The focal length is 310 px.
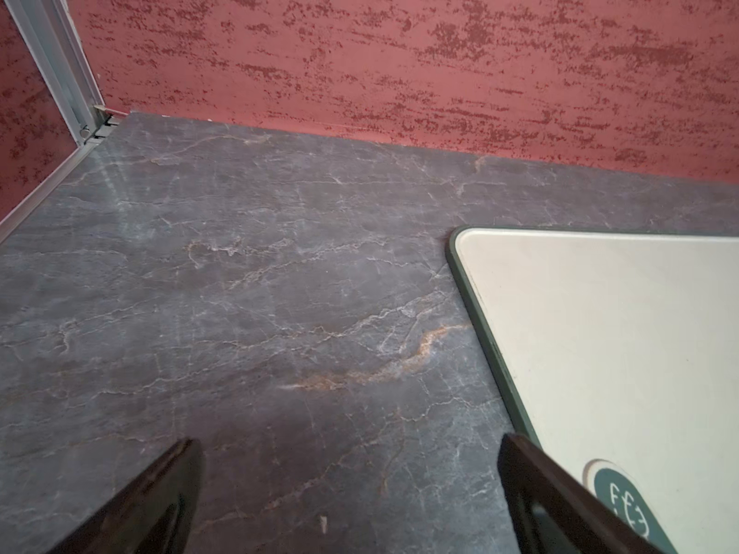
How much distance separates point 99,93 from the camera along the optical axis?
0.35 metres

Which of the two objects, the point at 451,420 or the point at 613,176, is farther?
the point at 613,176

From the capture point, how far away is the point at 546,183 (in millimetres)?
396

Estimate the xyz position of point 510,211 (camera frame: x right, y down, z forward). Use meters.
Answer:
(0.151, -0.067, 0.346)

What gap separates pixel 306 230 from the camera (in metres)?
0.27

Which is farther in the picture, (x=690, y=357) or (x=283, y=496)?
(x=690, y=357)

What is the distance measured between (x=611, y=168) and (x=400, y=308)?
0.46m

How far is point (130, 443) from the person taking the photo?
0.15 metres

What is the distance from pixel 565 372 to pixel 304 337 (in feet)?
0.58

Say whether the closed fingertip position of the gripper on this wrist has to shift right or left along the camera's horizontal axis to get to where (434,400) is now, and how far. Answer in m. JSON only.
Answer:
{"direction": "right", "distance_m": 0.045}

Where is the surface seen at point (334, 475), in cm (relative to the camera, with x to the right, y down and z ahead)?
(-1.8, 9.5, 15.9)

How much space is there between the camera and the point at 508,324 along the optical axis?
235 mm

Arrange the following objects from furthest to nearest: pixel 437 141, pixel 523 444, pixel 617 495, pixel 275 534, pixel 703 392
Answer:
pixel 437 141, pixel 703 392, pixel 617 495, pixel 275 534, pixel 523 444

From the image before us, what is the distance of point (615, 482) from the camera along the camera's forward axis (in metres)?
0.17

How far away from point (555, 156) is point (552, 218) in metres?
0.17

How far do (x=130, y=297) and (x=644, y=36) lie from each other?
1.864ft

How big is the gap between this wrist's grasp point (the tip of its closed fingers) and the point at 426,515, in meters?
0.09

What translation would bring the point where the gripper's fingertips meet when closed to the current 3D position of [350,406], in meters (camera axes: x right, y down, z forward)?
(-0.006, 0.021, 0.087)

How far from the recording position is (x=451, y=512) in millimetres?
159

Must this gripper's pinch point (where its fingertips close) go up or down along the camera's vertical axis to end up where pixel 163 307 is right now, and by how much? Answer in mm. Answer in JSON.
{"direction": "up", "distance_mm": 31}

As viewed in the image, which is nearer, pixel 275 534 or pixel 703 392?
pixel 275 534

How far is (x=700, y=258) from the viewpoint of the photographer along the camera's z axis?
338 millimetres

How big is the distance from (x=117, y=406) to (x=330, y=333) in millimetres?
123

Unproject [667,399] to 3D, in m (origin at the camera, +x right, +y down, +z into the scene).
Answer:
(0.196, 0.076, 0.217)

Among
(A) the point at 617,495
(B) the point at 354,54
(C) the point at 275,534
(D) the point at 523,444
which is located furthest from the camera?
(B) the point at 354,54

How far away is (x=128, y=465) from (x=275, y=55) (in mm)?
378

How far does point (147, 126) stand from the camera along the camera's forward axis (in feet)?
1.08
